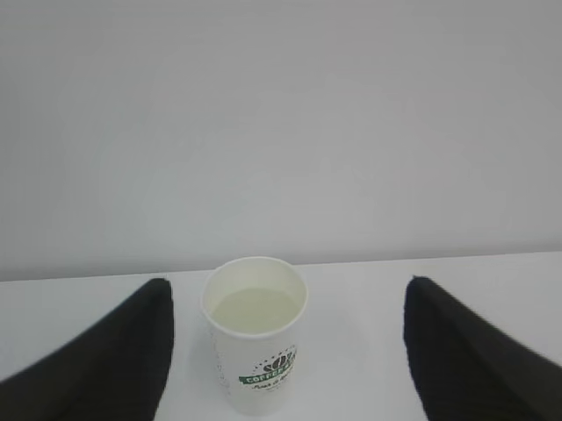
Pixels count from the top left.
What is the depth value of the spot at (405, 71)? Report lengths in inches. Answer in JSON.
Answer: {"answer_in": 17.4}
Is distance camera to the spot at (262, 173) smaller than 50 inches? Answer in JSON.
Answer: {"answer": true}
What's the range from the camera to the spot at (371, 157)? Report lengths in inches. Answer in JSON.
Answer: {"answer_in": 19.8}
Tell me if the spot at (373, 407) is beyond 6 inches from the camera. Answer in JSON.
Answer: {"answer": true}
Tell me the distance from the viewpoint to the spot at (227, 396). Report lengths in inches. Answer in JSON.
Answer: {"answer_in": 14.9}
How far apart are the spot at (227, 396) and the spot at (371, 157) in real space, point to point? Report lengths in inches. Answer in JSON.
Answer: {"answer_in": 11.6}
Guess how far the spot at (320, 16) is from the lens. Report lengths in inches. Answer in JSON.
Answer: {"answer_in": 15.9}
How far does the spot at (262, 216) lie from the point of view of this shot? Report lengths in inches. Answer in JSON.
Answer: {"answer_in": 21.1}
